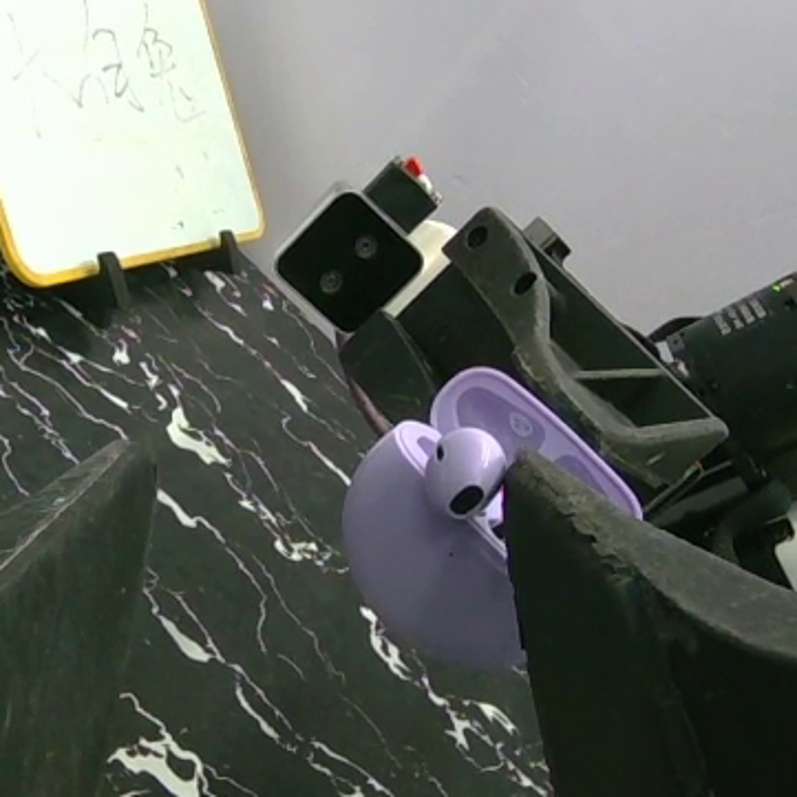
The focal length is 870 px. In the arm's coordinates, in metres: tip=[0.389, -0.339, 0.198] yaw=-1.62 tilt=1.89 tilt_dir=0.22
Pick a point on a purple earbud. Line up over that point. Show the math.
Purple earbud: pixel (464, 475)
Going straight down, the gripper lands: below the image
Error right in the image ≈ 0.023 m
Error up in the image ≈ 0.003 m
Image right, in the arm's axes = (cos(yaw), sin(yaw)) = (cos(-1.62), sin(-1.62)) = (-0.049, -0.999)
Image up, in the arm's axes = (-sin(yaw), cos(yaw)) = (0.999, -0.049)
Move = error right × image right + error up × image up = 0.023 × (-0.049, -0.999) + 0.003 × (0.999, -0.049) = (0.002, -0.023) m
Goal = tip + move = (0.389, -0.339) + (0.002, -0.023) = (0.391, -0.362) m
Distance to move = √(0.002² + (-0.023)²) = 0.023 m
Already lined up (within 0.02 m)? 0.023 ≥ 0.02, so no
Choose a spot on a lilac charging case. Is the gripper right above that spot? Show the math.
Lilac charging case: pixel (429, 572)
Going straight down, the gripper lands: below the image
Error right in the image ≈ 0.029 m
Error up in the image ≈ -0.001 m
Image right, in the arm's axes = (cos(yaw), sin(yaw)) = (cos(-1.62), sin(-1.62)) = (-0.049, -0.999)
Image up, in the arm's axes = (-sin(yaw), cos(yaw)) = (0.999, -0.049)
Move = error right × image right + error up × image up = 0.029 × (-0.049, -0.999) + (-0.001) × (0.999, -0.049) = (-0.002, -0.029) m
Goal = tip + move = (0.389, -0.339) + (-0.002, -0.029) = (0.387, -0.368) m
Distance to move = √((-0.002)² + (-0.029)²) = 0.029 m
Lined up (within 0.02 m)? 0.029 ≥ 0.02, so no
